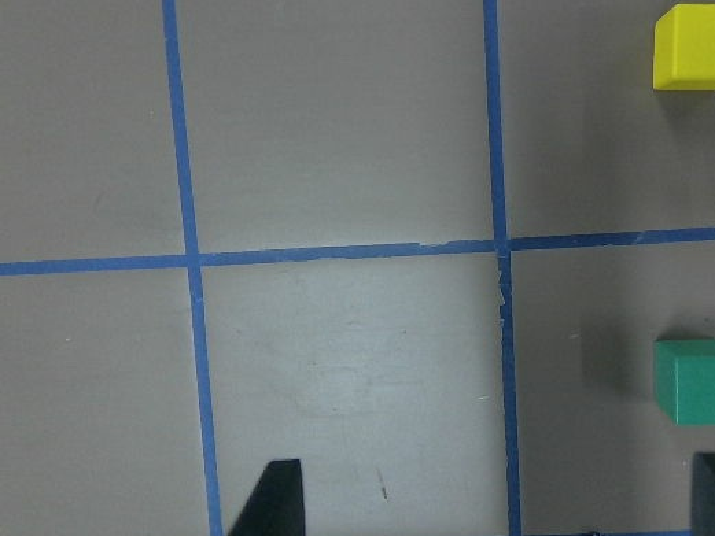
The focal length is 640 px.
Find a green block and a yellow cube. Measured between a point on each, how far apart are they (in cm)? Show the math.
Green block: at (700, 384), depth ≈ 43.9 cm
Yellow cube: at (703, 40), depth ≈ 42.1 cm
Difference across the image ≈ 23.2 cm
Depth difference = 43.9 - 42.1 = 1.8 cm
Total distance = √(difference across the image² + depth difference²) = √(23.2² + 1.8²) = 23.3 cm
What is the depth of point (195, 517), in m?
0.512
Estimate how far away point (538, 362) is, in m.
0.492
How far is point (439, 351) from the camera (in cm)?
49.4
